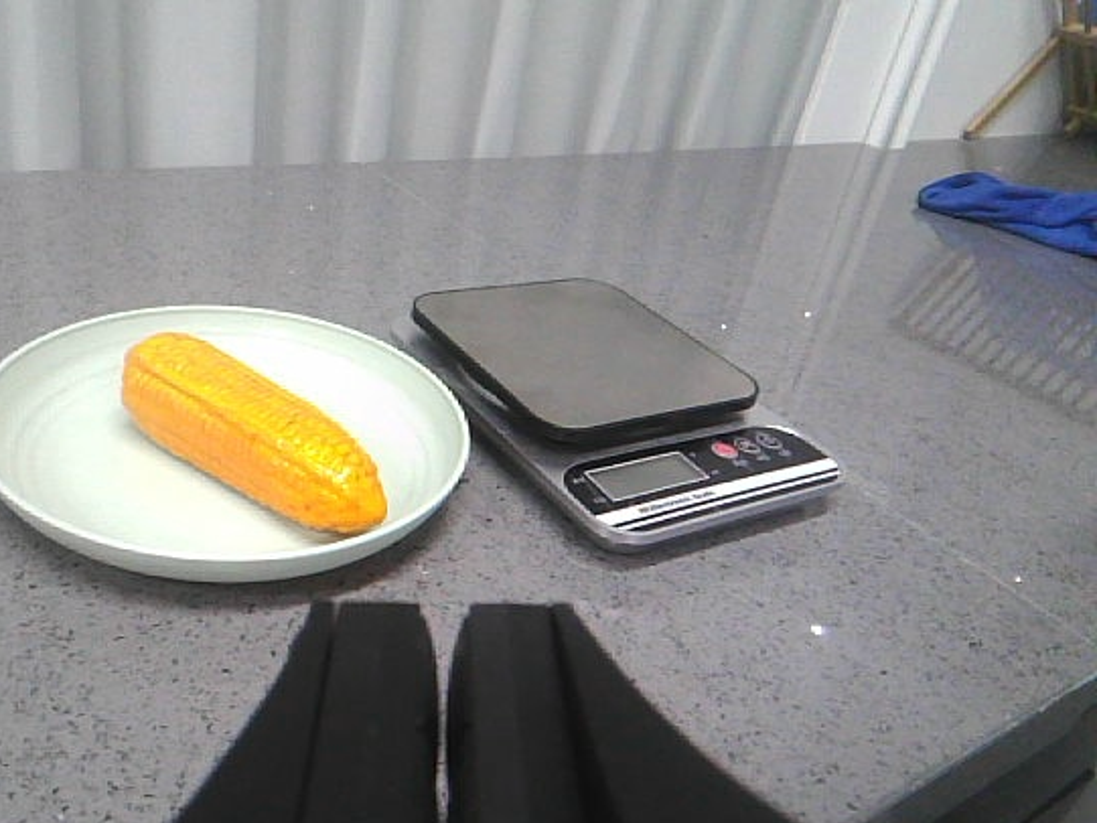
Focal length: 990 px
- Which way should the camera pan to push the corn out of the frame as quickly as possible: left or right? Answer in JSON.
- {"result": "right"}
- Is a small rightward camera yaw a good way to centre the plate near (57, 446)? Answer in JSON.
- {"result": "no"}
